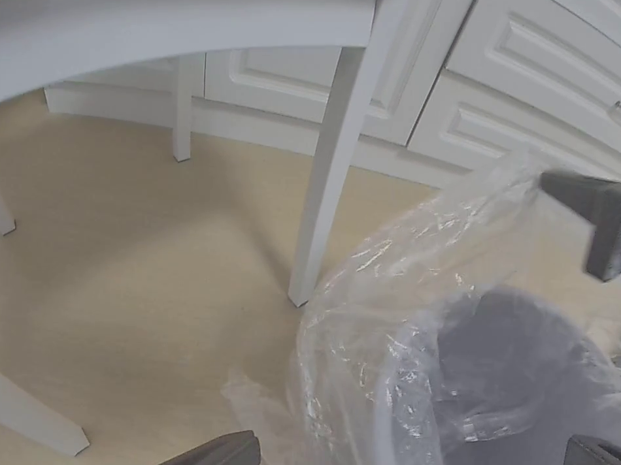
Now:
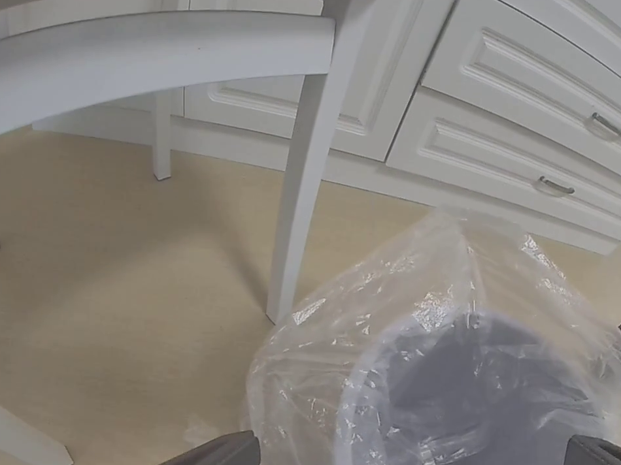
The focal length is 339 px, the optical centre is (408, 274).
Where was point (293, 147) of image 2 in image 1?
[327, 120]
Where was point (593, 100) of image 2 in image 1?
[617, 88]
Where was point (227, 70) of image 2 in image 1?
[269, 36]
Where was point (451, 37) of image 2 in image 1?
[477, 21]
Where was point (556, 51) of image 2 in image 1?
[582, 38]
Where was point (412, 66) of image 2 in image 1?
[437, 49]
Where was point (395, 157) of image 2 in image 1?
[417, 140]
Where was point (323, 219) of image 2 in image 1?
[345, 202]
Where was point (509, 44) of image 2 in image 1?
[535, 29]
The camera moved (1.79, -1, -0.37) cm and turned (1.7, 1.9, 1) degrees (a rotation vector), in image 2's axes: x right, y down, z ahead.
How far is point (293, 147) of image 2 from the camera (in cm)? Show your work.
Match in image 1: (327, 120)
Lens distortion: too large to triangulate
Depth ≈ 27.3 cm
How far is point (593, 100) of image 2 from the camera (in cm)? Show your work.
Match in image 1: (617, 88)
Lens distortion: too large to triangulate
Depth ≈ 56.9 cm
